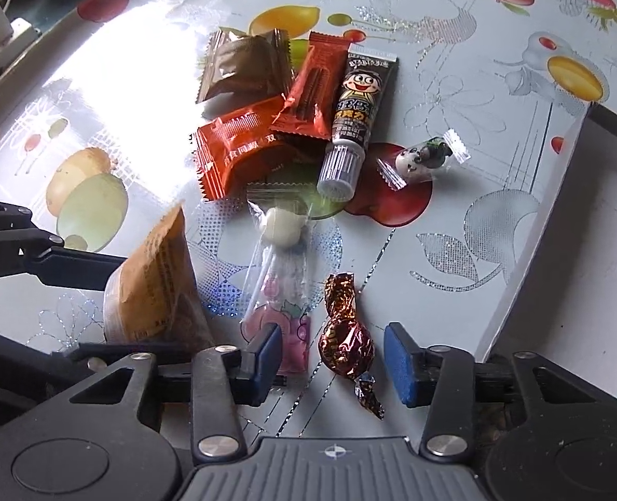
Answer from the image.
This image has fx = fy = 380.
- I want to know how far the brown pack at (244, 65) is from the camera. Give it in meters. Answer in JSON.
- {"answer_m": 0.221}
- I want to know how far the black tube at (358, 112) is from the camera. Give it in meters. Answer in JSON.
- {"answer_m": 0.208}
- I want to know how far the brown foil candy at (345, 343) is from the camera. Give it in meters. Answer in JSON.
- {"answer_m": 0.167}
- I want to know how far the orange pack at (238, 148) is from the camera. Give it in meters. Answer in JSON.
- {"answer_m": 0.200}
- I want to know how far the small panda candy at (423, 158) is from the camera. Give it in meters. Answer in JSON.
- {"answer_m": 0.198}
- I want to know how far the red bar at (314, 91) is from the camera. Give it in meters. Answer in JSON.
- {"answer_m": 0.215}
